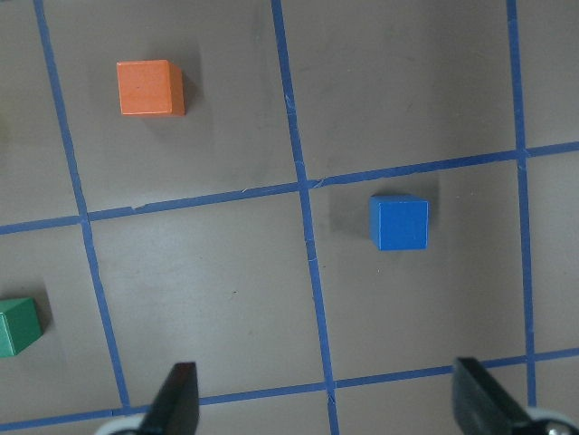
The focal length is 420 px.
**In a y-up frame laid over the photo, is the y component of the offset vector from the green cube at (21, 331) toward the blue block at (399, 217) positive or negative?**
Positive

**A vertical partition drawn in the image halfway between the green cube at (21, 331) and the blue block at (399, 217) splits the picture in two. Which part holds the blue block at (399, 217): left or right?**
Right

**Relative to the blue block at (399, 217), is steering to the right a move away from or toward it?**
Toward

**If I pad the canvas so the green cube at (21, 331) ends up centred, which side needs the extra padding, left or right?**
Left

